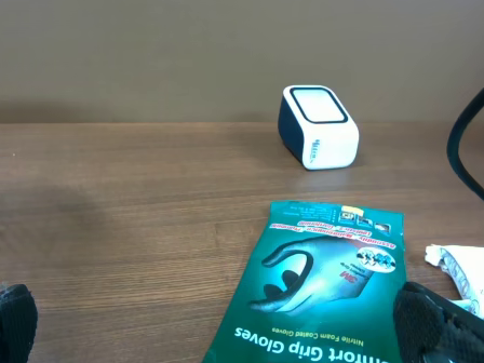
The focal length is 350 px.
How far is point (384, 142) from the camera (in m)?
0.612
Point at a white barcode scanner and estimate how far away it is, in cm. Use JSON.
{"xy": [318, 129], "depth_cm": 48.6}
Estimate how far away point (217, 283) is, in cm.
32.1
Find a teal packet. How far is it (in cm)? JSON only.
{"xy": [308, 322], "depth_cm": 26.4}
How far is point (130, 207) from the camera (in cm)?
40.7
